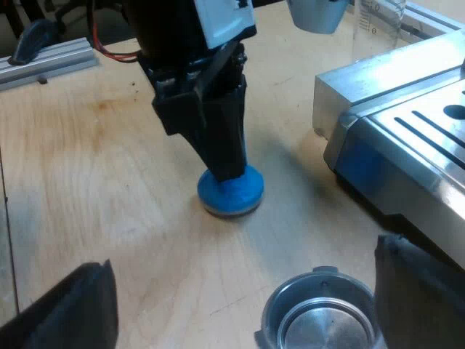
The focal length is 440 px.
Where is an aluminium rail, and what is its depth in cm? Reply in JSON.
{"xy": [50, 55], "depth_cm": 50.8}
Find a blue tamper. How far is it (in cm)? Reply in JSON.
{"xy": [230, 190], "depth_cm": 31.9}
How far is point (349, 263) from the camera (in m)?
0.290
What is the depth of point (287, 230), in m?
0.314
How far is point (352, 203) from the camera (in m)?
0.330
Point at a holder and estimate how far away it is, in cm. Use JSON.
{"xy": [319, 323], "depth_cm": 23.9}
